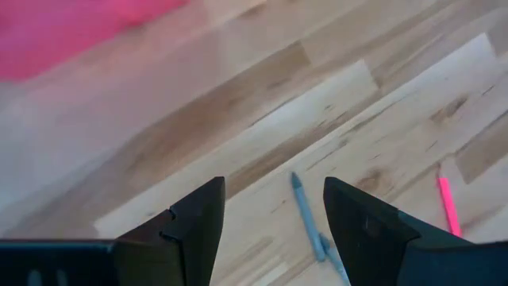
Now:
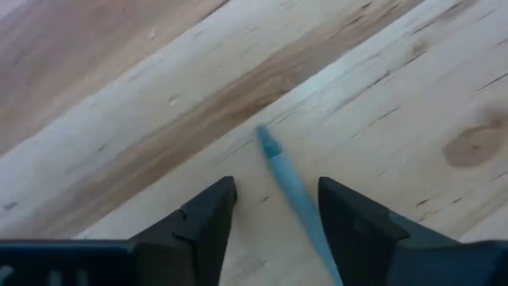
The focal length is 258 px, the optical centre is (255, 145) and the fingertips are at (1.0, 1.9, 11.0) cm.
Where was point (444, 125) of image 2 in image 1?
[354, 176]
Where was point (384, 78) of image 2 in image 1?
[329, 154]
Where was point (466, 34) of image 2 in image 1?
[363, 136]
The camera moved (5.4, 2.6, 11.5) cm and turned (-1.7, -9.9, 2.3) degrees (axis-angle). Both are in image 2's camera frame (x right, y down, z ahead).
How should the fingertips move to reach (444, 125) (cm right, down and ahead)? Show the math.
Match in image 1: (354, 176)
Lens distortion: small
Corrected for the turn = (354, 176) rotated by (1.7, 9.9, -2.3) degrees = (410, 165)
Shift in y = 165 - 125 = 40 px
Pixels from centre = 165 - 145 = 20 px
Depth = (focal length · move down - pixels from centre · move ahead) / shift = (258 · 2.6 - 20 · 11.5) / 40 = (670.8 - 230) / 40 = 440.8 / 40 = 11.0 cm
Right of the camera ≈ 8.2 cm
Down from the camera ≈ -0.8 cm
Offset = (right, down, depth) - fingertips = (8.2, -0.8, 11.0) - (1.0, 1.9, 11.0) = (7.2, -2.7, 0.0) cm
Between the fingers? no
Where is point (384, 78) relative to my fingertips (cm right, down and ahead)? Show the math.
Match in image 1: (329, 154)
Lens distortion: small
Corrected for the turn = (329, 154) rotated by (1.7, 9.9, -2.3) degrees = (380, 143)
Shift in y = 143 - 78 = 65 px
Pixels from centre = 143 - 145 = -2 px
Depth = (focal length · move down - pixels from centre · move ahead) / shift = (258 · 2.6 - (-2) · 11.5) / 65 = (670.8 - (-23)) / 65 = 693.8 / 65 = 10.7 cm
Right of the camera = (x - centre x) · depth / focal length = (384 - 255) · 10.7 / 258 = 5.3 cm
Down from the camera = (y - centre y) · depth / focal length = (78 - 145) · 10.7 / 258 = -2.8 cm
Offset = (right, down, depth) - fingertips = (5.3, -2.8, 10.7) - (1.0, 1.9, 11.0) = (4.3, -4.7, -0.3) cm
Between the fingers? no
